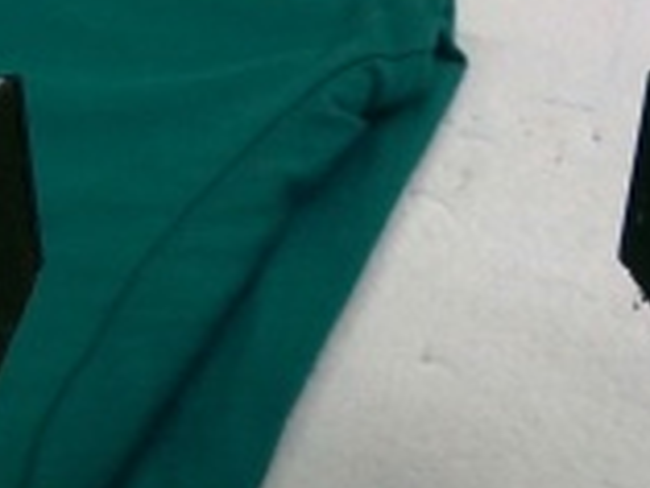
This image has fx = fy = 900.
Seen from the camera, the spot at pixel (72, 225) lies at a depth of 18.8cm.
Seen from the camera, the spot at pixel (436, 134) lies at a depth of 20.1cm.
Seen from the camera, the spot at pixel (47, 312) lies at a depth of 17.7cm.
Seen from the camera, the spot at pixel (188, 171) lies at a depth of 19.5cm.
Seen from the camera, the spot at pixel (465, 72) lies at a depth of 21.2cm.
Seen from the camera, the spot at pixel (370, 93) lies at a depth of 19.2cm.
In camera coordinates, the spot at pixel (175, 448) has a depth of 16.0cm.
